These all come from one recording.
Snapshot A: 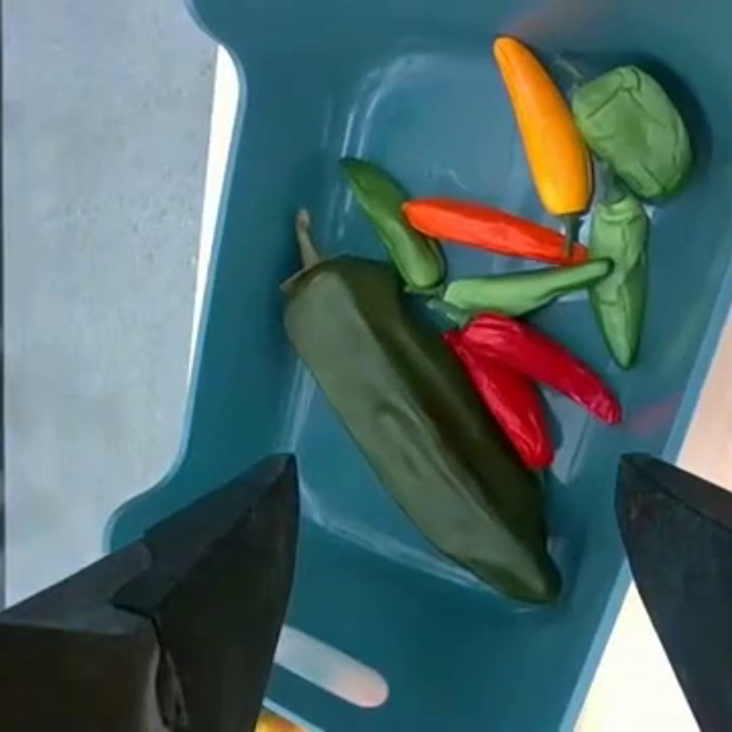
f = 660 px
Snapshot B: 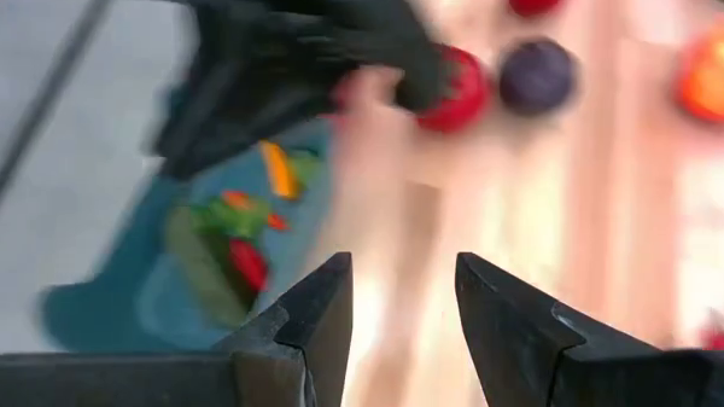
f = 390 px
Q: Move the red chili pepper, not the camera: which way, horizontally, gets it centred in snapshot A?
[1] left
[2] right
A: 1
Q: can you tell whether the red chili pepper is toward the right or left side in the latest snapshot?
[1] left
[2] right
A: 1
